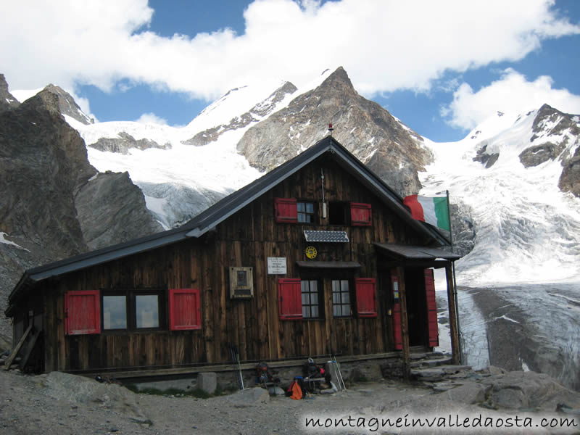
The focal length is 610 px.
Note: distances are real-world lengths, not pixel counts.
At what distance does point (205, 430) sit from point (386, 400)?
467 centimetres

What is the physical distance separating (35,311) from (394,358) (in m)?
9.29

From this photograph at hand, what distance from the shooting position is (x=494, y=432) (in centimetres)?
989

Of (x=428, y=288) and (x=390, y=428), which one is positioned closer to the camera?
(x=390, y=428)

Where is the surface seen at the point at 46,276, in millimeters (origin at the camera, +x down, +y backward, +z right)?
(1192, -12234, -4920)

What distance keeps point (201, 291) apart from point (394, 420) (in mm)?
5774

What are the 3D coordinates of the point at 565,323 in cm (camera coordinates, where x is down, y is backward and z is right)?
(658, -3756, 1703)

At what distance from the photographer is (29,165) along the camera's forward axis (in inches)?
1977

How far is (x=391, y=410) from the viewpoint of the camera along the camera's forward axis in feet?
35.7

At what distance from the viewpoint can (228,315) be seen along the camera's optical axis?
1469 cm

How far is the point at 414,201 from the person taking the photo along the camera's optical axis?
17000 millimetres

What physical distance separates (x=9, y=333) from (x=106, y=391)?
17.8 m

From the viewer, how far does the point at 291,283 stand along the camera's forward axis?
51.1 ft

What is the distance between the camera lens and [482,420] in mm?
10562

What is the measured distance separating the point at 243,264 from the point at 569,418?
310 inches

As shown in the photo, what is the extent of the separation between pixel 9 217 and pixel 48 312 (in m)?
35.4

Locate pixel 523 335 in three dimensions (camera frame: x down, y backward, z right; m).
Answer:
(7.12, -36.69, 14.10)

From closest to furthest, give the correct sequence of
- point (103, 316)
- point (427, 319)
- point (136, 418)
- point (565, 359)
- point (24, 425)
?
point (24, 425)
point (136, 418)
point (103, 316)
point (427, 319)
point (565, 359)

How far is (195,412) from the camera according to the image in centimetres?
1109

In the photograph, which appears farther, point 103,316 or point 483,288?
point 483,288

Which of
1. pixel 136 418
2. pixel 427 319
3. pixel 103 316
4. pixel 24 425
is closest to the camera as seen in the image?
pixel 24 425

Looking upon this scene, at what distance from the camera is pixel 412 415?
34.2 ft

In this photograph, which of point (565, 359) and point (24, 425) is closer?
point (24, 425)
